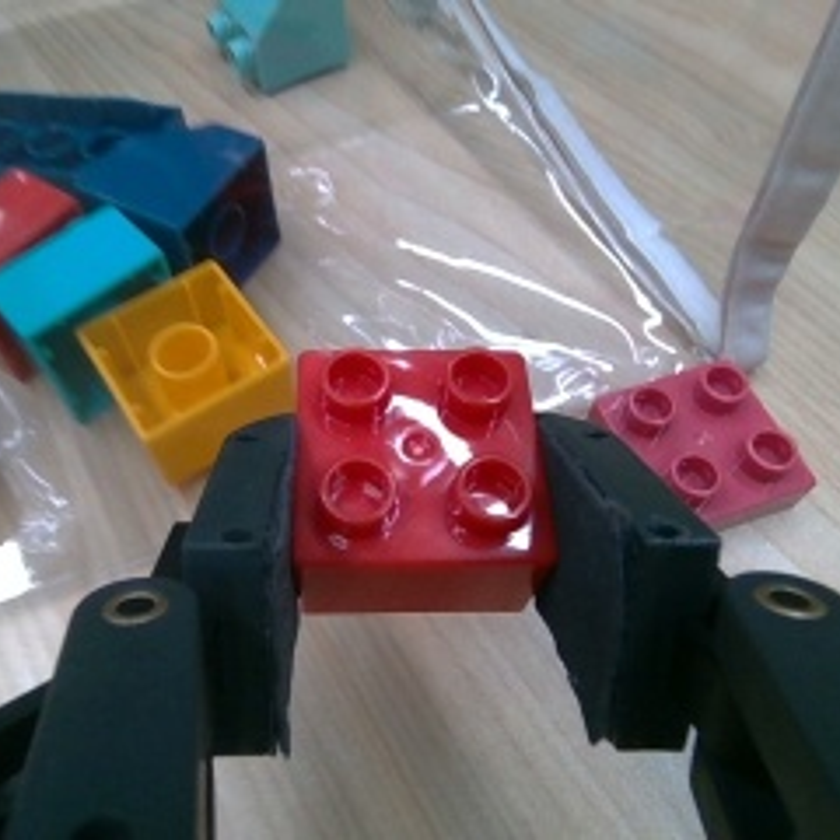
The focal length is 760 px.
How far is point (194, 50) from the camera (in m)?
0.237
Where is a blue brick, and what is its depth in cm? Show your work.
Position in the image: (99, 260)
Edges: (29, 356), (162, 258)
Size in the image = √((162 - 29)² + (356 - 258)²) = 165 px
Physical size ≈ 3.2 cm
Depth = focal length · physical size / size in the image = 760 · 3.2 / 165 = 14.7 cm
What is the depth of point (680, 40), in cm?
23.0
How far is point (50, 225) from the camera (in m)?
0.154
